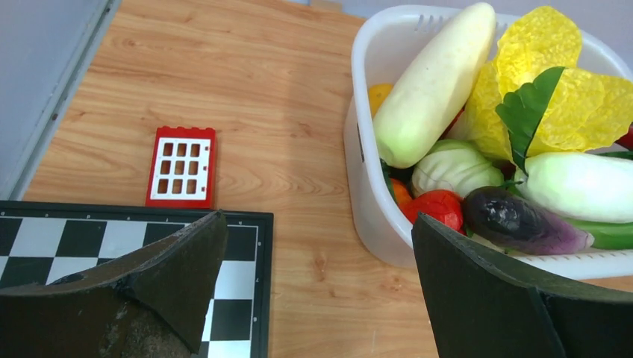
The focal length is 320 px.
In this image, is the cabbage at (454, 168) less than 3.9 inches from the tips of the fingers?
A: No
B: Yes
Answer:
A: No
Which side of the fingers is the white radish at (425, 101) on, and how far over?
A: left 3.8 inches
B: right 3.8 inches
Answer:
B: right 3.8 inches
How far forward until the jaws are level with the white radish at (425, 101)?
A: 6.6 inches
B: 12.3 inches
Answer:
A: 6.6 inches
